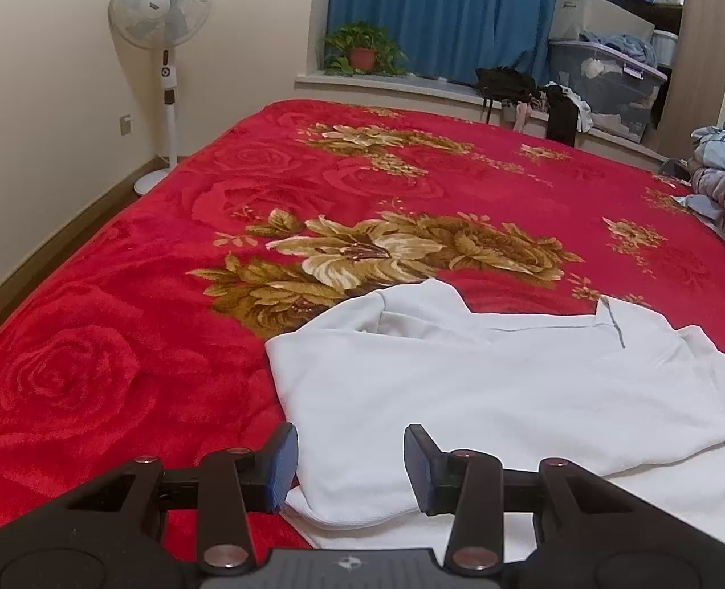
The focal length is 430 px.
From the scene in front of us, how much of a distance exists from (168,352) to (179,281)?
111mm

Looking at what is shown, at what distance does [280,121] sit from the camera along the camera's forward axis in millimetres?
1077

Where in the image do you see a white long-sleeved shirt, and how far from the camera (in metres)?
(484, 383), 0.308 metres

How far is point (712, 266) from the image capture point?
738 mm

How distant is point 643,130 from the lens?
72.91 inches

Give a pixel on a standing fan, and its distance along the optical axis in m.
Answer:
[162,12], 1.296 m

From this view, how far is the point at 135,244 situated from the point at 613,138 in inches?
86.89

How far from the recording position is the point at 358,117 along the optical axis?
1220 mm

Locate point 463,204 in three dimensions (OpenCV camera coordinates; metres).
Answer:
(0.170, -0.154, 0.700)

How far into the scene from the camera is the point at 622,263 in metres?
0.615

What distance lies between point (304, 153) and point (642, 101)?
2.002m

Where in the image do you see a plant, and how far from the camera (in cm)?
[361,53], 199.7 cm

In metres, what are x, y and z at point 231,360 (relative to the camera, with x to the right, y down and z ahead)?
(-0.106, 0.052, 0.328)

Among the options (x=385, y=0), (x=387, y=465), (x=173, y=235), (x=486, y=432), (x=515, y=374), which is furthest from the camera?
(x=385, y=0)

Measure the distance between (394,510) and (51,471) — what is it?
0.227m

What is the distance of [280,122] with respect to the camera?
1075 millimetres

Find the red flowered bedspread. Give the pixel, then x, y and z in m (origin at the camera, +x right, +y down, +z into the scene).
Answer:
(97, 359), at (-0.221, 0.050, 0.301)

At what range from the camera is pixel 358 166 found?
2.632 ft

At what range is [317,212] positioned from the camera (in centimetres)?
60.0

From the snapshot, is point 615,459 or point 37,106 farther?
point 37,106

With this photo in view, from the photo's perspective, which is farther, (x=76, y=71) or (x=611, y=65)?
(x=611, y=65)
